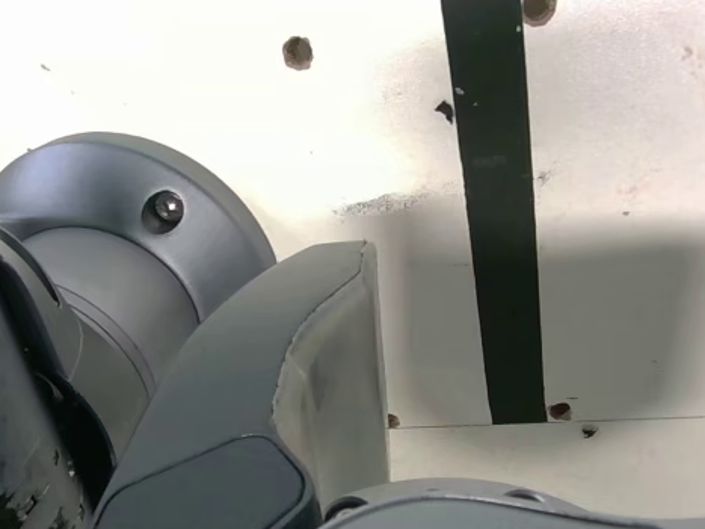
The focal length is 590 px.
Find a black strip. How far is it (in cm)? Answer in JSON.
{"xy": [482, 5], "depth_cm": 15.1}
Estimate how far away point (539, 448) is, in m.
0.226
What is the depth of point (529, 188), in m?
0.174
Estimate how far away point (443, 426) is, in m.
0.227
